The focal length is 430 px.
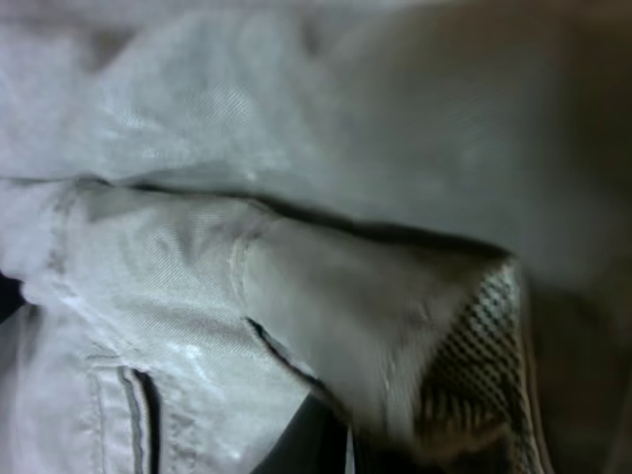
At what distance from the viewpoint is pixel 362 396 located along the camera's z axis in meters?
0.079

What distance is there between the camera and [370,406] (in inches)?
2.85

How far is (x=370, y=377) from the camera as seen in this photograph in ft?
0.256

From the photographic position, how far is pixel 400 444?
0.196 feet

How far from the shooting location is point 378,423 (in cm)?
6.7

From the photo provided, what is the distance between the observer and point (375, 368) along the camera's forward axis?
0.078 meters

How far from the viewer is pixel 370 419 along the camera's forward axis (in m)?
0.070
